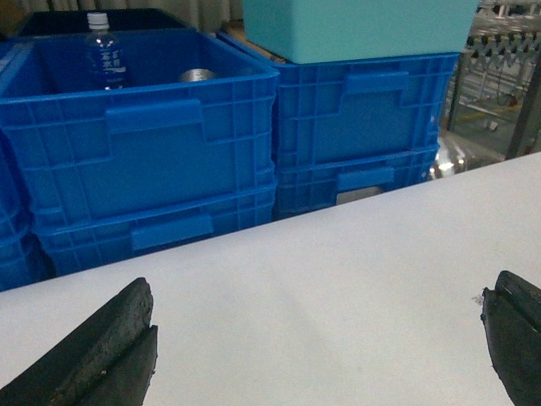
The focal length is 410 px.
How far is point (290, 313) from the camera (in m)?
0.439
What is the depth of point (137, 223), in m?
0.515
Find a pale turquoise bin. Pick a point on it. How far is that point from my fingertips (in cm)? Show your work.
Where the fingertips would meet: pixel (323, 293), depth ≈ 10.0 cm
Pale turquoise bin: pixel (309, 19), depth ≈ 51.6 cm
Ahead = object depth − fingertip depth = 51.6 − 10.0 = 41.6 cm
Right of the fingertips ≈ 1.8 cm
Down from the fingertips ≈ -25.5 cm
Straight-line distance = √(ahead² + right² + down²) = √(41.6² + 1.8² + (-25.5)²) = 48.8 cm
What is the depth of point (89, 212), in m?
0.486
